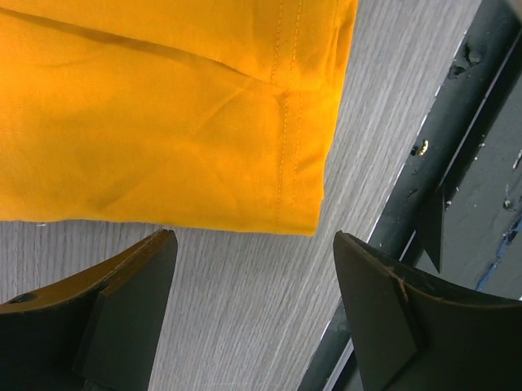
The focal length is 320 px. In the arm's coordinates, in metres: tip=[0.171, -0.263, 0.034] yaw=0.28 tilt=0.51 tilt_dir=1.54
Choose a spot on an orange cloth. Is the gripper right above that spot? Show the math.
Orange cloth: pixel (185, 113)
Spot straight below the gripper: (251, 226)
Offset right in the picture ≈ -0.028 m
Offset up in the picture ≈ 0.054 m
Picture right, in the arm's axes = (cos(yaw), sin(yaw)) = (cos(0.28), sin(0.28)) = (0.961, 0.276)
Picture up, in the arm's axes = (-sin(yaw), cos(yaw)) = (-0.276, 0.961)
Move = offset right × picture right + offset up × picture up = -0.028 × (0.961, 0.276) + 0.054 × (-0.276, 0.961) = (-0.042, 0.044) m
New position = tip + move = (0.171, -0.263) + (-0.042, 0.044) = (0.129, -0.219) m
Length of the move = √((-0.042)² + 0.044²) = 0.061 m
Lined up (within 0.02 m)? 0.061 ≥ 0.02, so no
